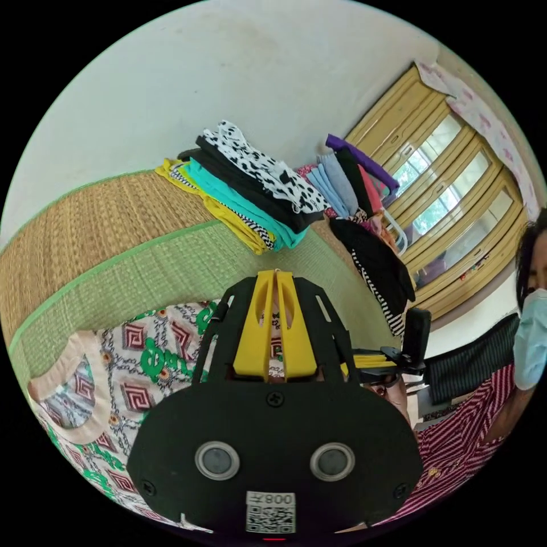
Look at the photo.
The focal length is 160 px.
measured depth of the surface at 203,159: 301 mm
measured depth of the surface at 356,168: 702 mm
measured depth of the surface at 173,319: 206 mm
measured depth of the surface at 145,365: 152 mm
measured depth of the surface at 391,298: 612 mm
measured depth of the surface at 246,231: 354 mm
